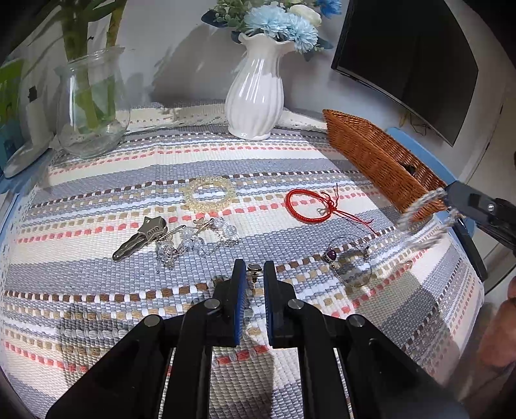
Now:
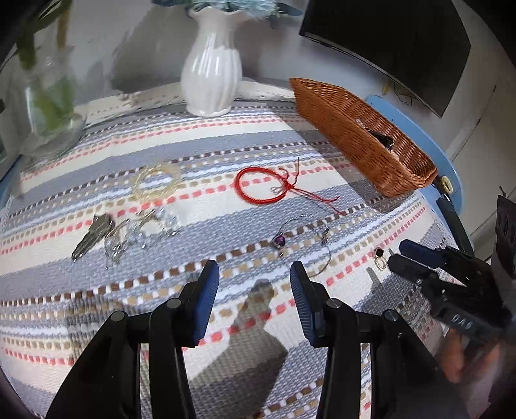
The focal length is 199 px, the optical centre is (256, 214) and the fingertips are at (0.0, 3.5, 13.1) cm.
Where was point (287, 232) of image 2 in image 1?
[335, 248]
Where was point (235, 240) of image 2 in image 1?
[291, 253]
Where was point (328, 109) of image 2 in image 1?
[360, 140]
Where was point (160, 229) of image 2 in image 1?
[218, 238]
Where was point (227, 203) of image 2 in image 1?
[281, 220]
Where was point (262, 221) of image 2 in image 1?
[313, 238]
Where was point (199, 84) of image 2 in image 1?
[246, 108]
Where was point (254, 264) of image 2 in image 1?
[310, 275]
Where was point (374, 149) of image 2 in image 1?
[402, 177]
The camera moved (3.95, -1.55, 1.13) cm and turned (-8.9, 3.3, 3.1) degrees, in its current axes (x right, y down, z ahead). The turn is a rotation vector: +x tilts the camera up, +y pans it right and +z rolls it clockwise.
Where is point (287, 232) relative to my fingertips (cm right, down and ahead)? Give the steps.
In image 1: (335, 248)
Lens distortion: too large to triangulate
Estimated depth: about 17.6 cm
Right of the camera = (x - centre x) * depth / focal length = (287 - 256) * 17.6 / 199 = 2.7 cm
Down from the camera = (y - centre y) * depth / focal length = (232 - 214) * 17.6 / 199 = 1.6 cm
From the fingertips = (right, down, depth) - fingertips = (2.7, 1.6, 17.6) - (0.0, 3.5, 13.1) = (2.7, -1.9, 4.5) cm
If I closed now, would that point be between the fingertips? no
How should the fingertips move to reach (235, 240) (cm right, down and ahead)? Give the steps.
In image 1: (291, 253)
Lens distortion: small
Corrected for the turn = (291, 253) rotated by (8.9, -3.3, -3.1) degrees = (280, 220)
Parallax in x = 280 - 235 = 45 px
Pixels from centre = 280 - 256 = 24 px
Depth = (focal length * move right - pixels from centre * move ahead) / parallax = (199 * 3.95 - 24 * 1.13) / 45 = (786.05 - 27.12) / 45 = 758.93 / 45 = 16.9 cm
Right of the camera = (x - centre x) * depth / focal length = (235 - 256) * 16.9 / 199 = -1.8 cm
Down from the camera = (y - centre y) * depth / focal length = (240 - 214) * 16.9 / 199 = 2.2 cm
From the fingertips = (right, down, depth) - fingertips = (-1.8, 2.2, 16.9) - (0.0, 3.5, 13.1) = (-1.8, -1.3, 3.8) cm
If I closed now, would that point be between the fingertips? no
